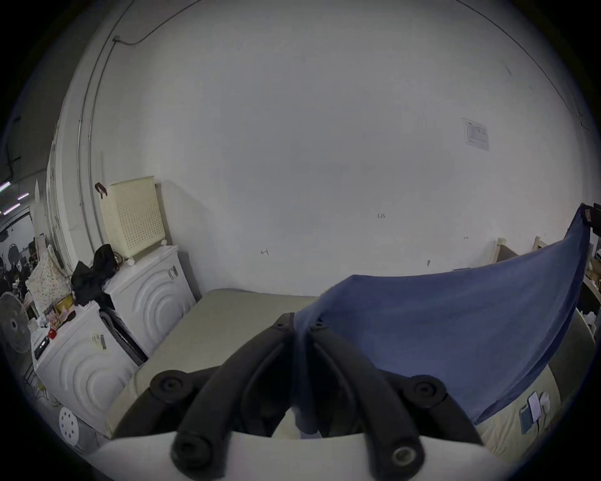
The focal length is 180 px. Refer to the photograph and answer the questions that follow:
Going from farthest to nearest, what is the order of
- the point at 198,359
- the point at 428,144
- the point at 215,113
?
the point at 215,113
the point at 428,144
the point at 198,359

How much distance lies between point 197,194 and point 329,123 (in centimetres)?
85.6

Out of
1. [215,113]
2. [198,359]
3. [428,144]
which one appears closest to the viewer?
[198,359]

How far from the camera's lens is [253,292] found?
109.2 cm

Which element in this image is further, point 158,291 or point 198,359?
point 158,291

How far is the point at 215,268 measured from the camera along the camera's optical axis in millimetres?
1121

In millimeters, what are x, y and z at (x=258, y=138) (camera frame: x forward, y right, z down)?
(791, -215, -521)

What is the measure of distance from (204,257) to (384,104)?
1.407 meters

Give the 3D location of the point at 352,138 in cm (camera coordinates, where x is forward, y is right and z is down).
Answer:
(72.6, 24.4, -48.3)

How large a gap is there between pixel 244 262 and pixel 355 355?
106.3 centimetres

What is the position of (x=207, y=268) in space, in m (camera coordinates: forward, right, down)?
(1.135, -0.665, 0.193)

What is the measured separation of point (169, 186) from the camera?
0.962 metres

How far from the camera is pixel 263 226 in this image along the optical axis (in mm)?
956

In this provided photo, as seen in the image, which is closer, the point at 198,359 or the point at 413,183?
the point at 198,359

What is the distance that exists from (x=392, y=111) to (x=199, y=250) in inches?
55.66

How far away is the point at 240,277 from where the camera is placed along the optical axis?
1106 millimetres

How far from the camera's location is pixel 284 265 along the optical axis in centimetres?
101.5

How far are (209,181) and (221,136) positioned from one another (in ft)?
0.885

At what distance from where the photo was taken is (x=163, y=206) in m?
1.027

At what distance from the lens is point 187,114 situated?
0.769 m

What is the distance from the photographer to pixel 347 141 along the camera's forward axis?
73.5 cm

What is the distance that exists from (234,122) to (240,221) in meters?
0.560
